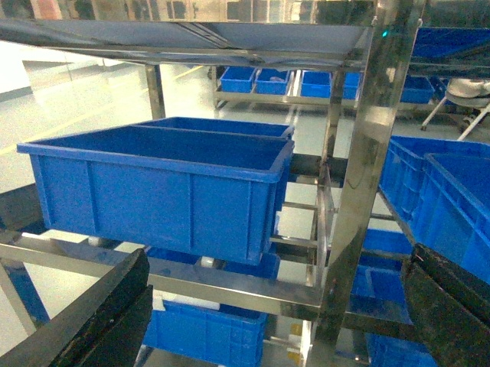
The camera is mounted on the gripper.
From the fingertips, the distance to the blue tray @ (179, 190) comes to 16.9 inches.
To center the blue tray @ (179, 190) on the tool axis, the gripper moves 4.9 inches to the left and 7.5 inches down.
